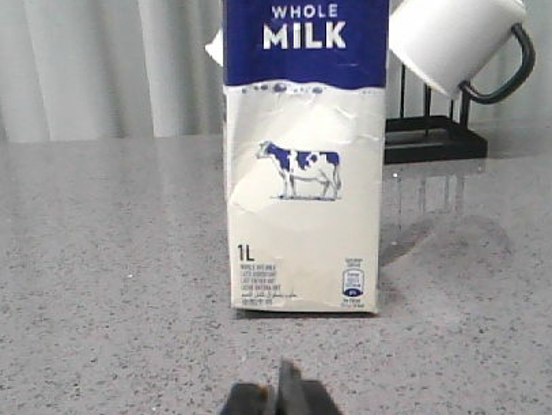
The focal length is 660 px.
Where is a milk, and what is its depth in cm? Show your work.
Pixel: (306, 36)
Endpoints: (225, 144), (382, 144)
Size in the image = 382 − 225 = 157 px
Actual size ≈ 7.2 cm
Depth = focal length × actual size ÷ size in the image = 660 × 7.2 ÷ 157 = 30.3 cm
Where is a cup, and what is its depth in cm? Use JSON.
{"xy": [452, 23], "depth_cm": 52.8}
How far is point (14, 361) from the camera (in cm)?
31.5
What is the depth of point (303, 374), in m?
0.291
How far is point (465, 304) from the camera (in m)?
0.346
